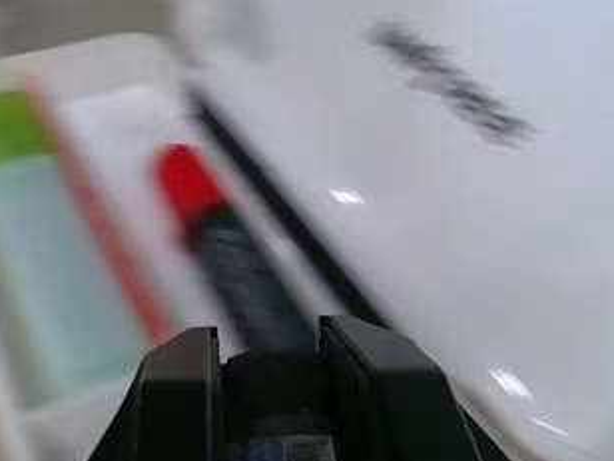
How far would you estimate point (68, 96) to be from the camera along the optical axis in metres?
0.263

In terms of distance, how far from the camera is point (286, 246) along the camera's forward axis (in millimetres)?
218

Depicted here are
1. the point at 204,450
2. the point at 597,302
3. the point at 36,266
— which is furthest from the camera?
the point at 36,266

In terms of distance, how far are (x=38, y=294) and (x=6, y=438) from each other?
43 mm

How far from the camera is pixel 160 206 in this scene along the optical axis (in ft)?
0.756

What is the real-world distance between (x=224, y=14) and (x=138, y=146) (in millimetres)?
53

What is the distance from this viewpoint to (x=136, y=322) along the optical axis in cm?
19.9

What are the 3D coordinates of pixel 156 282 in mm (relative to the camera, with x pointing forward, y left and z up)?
(209, 41, -14)

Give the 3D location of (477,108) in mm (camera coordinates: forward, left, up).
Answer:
(192, -39, 28)

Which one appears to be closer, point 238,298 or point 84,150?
point 238,298

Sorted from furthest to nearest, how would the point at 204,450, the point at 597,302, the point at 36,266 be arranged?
the point at 36,266 → the point at 597,302 → the point at 204,450

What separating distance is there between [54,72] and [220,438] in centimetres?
22.1

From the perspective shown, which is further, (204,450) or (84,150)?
(84,150)

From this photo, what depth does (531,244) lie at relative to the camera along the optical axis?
0.581 feet

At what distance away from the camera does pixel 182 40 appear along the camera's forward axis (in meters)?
0.303

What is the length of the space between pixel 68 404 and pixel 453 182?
107 mm

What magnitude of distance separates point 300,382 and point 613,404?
0.095 metres

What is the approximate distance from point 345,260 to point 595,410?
0.233 feet

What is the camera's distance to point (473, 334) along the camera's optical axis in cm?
18.3

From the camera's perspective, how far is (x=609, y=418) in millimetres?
158

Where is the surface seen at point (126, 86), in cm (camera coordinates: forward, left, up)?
(27.1, 6.3, 5.0)

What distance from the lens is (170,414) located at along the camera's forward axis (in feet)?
0.225

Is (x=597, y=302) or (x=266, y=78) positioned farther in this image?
(x=266, y=78)
